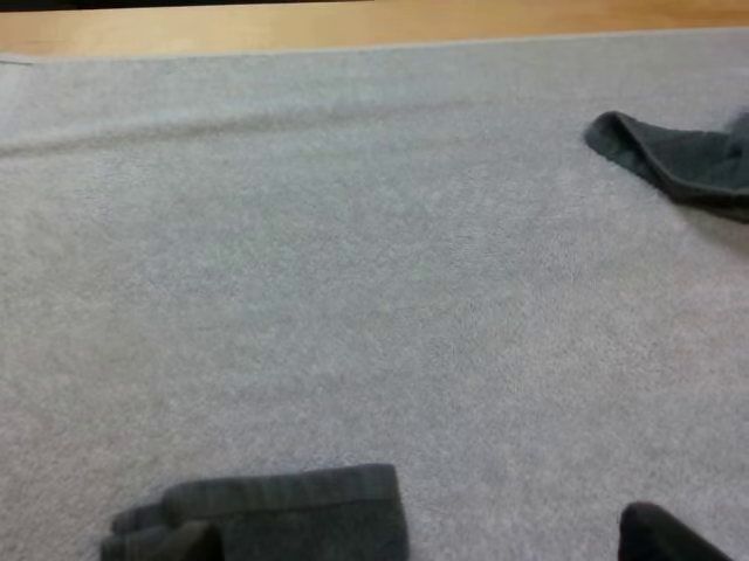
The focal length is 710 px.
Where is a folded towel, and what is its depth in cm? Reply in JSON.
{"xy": [294, 508], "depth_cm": 30.3}
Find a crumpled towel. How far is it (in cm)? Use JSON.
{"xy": [685, 164], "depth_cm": 39.7}
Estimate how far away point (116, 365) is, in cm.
33.6
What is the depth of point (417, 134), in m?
0.40
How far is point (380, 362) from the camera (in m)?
0.35
